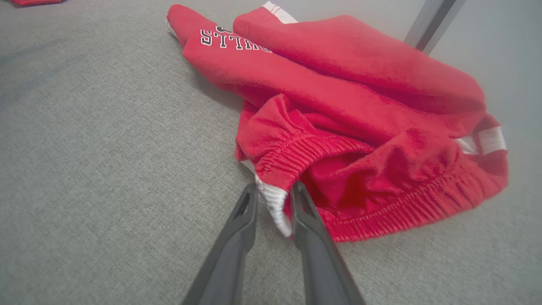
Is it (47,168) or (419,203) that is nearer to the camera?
(419,203)

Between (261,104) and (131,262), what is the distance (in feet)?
0.368

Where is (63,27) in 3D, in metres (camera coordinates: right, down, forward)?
(-0.224, -0.135, 0.214)

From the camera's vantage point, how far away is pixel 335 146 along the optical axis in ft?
0.340

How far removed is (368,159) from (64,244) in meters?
0.157

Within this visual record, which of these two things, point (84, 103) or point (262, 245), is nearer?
point (262, 245)

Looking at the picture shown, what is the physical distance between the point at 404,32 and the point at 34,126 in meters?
0.666

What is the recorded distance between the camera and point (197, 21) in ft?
0.586

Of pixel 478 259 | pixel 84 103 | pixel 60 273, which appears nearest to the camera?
pixel 60 273

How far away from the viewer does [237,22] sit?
18.5 cm

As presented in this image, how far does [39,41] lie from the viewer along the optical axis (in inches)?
7.69

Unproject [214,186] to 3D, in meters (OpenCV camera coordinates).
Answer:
(-0.033, 0.020, 0.124)

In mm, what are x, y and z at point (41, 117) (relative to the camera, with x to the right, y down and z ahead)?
(-165, -25, 143)

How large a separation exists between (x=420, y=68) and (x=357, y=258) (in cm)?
11.6

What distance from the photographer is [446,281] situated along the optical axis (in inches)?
4.24

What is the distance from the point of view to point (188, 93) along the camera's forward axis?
169 mm

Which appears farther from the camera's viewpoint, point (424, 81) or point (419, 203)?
point (424, 81)

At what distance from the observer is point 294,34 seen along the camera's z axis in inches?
6.56

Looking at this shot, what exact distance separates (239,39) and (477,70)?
58.3 cm

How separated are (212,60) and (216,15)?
0.200 meters

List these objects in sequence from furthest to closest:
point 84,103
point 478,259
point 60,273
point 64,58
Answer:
point 64,58 > point 84,103 > point 478,259 > point 60,273

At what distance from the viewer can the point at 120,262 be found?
0.326 feet

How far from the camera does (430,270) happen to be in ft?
0.362
